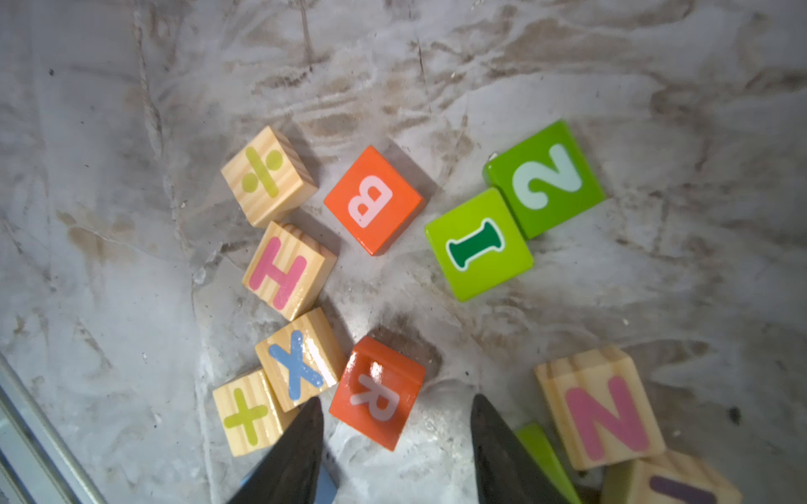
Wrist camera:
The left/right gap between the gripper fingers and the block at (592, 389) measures seven centimetres to the right.
